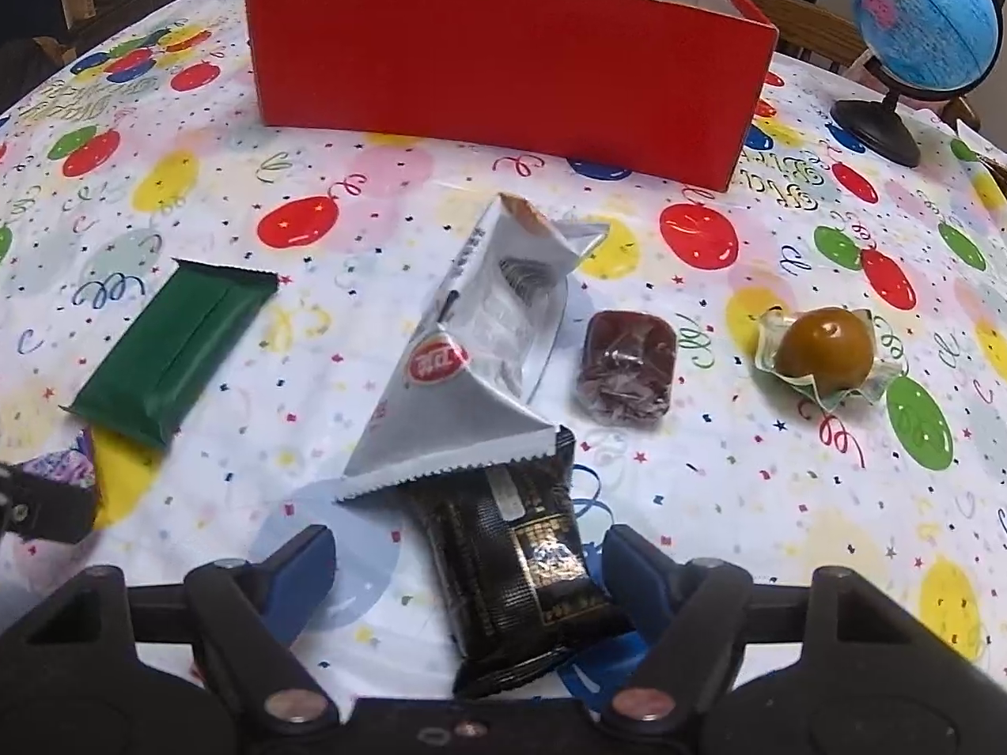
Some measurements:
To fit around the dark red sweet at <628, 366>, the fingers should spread 0.033 m.
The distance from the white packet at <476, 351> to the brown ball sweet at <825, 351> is 0.142 m.
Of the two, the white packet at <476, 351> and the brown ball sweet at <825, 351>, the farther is the brown ball sweet.
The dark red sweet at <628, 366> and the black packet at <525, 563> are 0.078 m apart.
